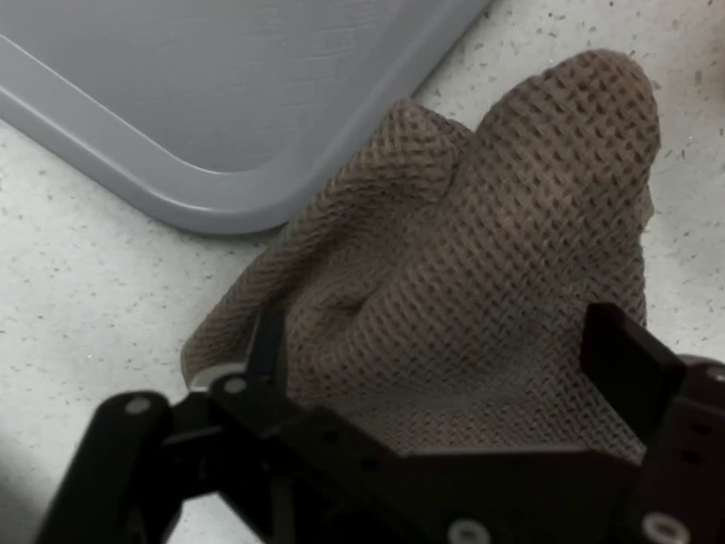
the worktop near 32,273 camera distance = 242 mm
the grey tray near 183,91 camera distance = 201 mm
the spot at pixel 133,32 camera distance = 191 mm
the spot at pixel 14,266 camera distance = 240 mm
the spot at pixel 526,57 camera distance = 196 mm
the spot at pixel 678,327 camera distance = 248 mm
